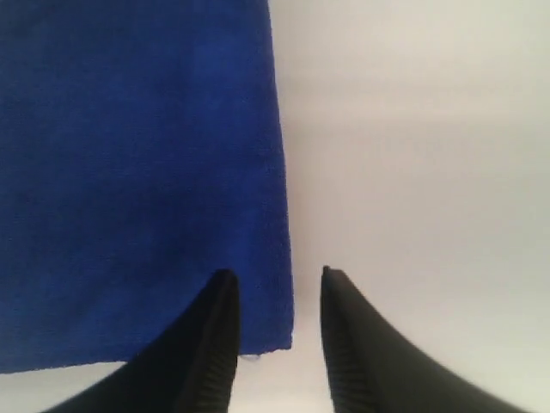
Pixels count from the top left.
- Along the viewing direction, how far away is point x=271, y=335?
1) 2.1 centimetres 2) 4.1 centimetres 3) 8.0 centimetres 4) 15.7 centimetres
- 4
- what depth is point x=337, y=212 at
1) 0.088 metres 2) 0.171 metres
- 2
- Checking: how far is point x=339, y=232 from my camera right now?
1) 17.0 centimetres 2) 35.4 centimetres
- 1
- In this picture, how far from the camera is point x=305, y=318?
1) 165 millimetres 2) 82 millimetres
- 1
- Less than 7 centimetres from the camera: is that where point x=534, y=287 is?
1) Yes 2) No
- 2
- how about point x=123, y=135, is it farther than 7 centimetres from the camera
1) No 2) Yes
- 2
